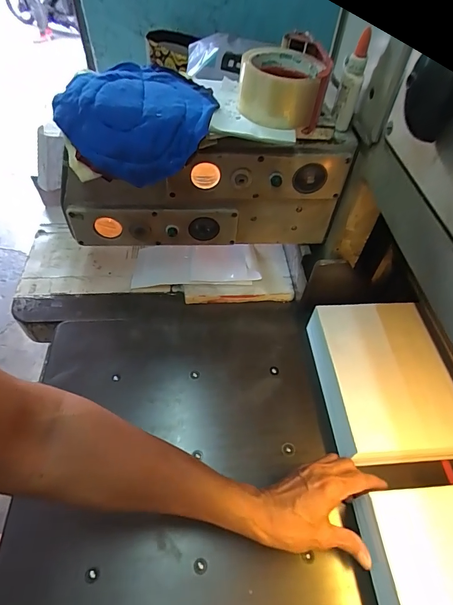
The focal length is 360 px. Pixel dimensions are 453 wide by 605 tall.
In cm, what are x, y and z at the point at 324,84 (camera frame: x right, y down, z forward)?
(10.2, -22.8, 37.6)

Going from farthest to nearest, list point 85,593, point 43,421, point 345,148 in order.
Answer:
point 345,148
point 85,593
point 43,421

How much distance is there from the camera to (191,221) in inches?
20.05

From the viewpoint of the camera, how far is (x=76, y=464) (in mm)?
286

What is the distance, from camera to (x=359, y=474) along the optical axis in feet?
1.32

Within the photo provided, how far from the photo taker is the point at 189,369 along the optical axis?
21.25 inches

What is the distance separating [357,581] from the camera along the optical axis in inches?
15.79

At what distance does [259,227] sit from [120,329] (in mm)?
269

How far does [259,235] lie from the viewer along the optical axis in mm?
555

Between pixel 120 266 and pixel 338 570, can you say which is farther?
pixel 120 266

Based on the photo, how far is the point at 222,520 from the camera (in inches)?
13.66

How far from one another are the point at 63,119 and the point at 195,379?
369 millimetres

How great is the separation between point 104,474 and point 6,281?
185.1 centimetres

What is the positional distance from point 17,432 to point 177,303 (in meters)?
0.38

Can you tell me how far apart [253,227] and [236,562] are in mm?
427

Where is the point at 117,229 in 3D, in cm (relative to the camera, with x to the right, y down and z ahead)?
(-15.2, -10.2, 50.5)

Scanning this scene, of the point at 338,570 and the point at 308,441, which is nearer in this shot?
the point at 338,570

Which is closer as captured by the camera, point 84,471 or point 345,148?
point 84,471

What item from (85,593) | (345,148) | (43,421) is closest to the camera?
(43,421)

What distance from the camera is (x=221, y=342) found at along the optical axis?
566mm

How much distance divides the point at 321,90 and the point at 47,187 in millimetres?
356

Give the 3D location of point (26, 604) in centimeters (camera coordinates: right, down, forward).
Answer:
(-20.0, 30.2, 36.1)

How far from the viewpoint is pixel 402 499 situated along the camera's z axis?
1.448 ft
